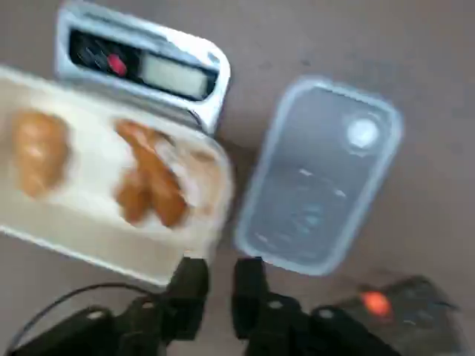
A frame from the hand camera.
Operator: what sideways direction should the translucent lid move in to be centred in the image horizontally?
Robot: left
Operator: At a 11 centimeters opening, is the scale seen at (171,70) too wide for the gripper fingers? True or false?
Robot: false
Operator: Is the width of the translucent lid under 25 centimeters? True or false?
Robot: true
Operator: The translucent lid is where the scale seen at (171,70) has to end up. Which way does it move, left or right?
Robot: right
Operator: Starting from the translucent lid, which way in the image do you go to reach the scale seen at (171,70): up or down?
Robot: up
